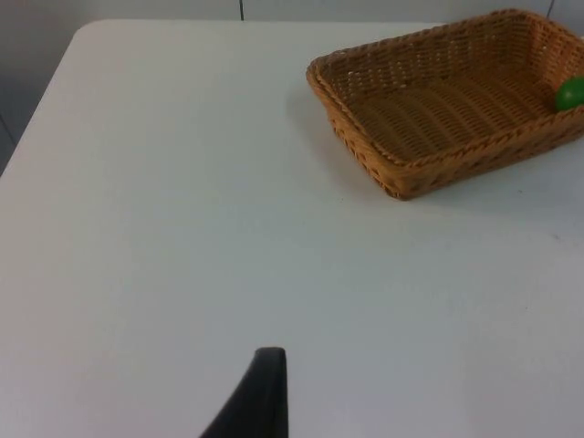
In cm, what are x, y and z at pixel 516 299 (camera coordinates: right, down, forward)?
(18.6, 6.0, 47.5)

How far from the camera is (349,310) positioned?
467 mm

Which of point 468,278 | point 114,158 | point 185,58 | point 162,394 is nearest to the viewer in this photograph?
point 162,394

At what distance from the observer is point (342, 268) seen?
19.49 inches

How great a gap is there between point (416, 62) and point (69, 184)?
15.68 inches

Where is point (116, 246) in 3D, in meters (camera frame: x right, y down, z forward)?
(-0.163, 0.016, 0.510)

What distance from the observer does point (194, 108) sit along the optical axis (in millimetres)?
645

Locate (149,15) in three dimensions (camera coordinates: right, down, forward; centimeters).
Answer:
(-19.9, -29.1, 76.7)

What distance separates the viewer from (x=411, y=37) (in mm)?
622

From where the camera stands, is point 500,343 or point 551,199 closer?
point 500,343

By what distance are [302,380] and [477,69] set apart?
0.455m

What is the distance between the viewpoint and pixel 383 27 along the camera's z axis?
762 millimetres

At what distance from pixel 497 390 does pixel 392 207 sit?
0.195 meters

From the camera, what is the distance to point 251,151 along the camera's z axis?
59.8 cm

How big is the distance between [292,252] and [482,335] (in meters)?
0.174

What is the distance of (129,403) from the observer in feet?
1.351

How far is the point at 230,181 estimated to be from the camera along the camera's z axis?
0.568 meters

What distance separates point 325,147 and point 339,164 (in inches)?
1.22

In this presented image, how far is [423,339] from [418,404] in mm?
55

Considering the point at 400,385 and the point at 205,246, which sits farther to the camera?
the point at 205,246

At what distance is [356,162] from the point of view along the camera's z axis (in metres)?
0.586

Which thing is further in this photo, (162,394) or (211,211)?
(211,211)

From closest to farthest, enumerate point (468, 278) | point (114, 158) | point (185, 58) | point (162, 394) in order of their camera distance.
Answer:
point (162, 394) → point (468, 278) → point (114, 158) → point (185, 58)
